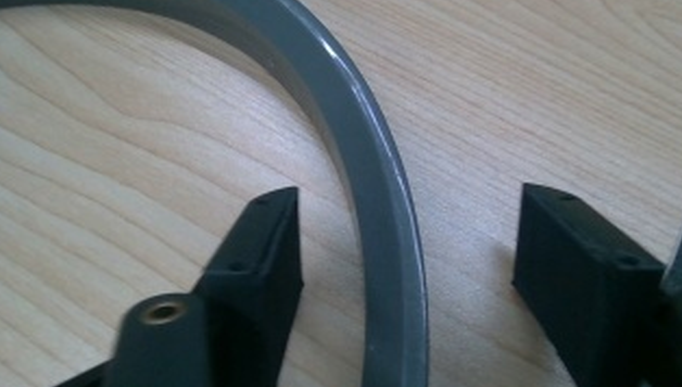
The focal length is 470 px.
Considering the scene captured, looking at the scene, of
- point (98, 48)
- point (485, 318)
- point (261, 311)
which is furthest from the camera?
point (98, 48)

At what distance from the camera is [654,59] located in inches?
5.21

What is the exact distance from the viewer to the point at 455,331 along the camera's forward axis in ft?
0.336

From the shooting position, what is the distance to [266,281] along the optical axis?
0.069m

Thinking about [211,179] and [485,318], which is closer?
[485,318]

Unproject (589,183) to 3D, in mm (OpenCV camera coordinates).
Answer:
(63, -2, 116)

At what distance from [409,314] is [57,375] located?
8.1 cm

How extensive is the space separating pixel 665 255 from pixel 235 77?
12.5 cm

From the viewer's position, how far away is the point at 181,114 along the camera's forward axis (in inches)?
5.53

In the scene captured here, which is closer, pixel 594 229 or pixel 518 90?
pixel 594 229

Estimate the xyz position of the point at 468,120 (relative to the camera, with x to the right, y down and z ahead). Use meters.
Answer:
(0.035, -0.020, 0.129)

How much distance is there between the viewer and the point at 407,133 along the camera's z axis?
5.09 inches

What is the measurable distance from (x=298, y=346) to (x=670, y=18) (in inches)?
5.74

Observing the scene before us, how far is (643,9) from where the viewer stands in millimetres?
142

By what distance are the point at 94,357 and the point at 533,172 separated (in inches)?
4.46

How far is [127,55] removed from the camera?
15.4cm

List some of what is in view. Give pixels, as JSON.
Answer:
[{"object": "grey ring", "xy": [389, 248]}]

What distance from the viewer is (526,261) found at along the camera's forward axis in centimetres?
9.0
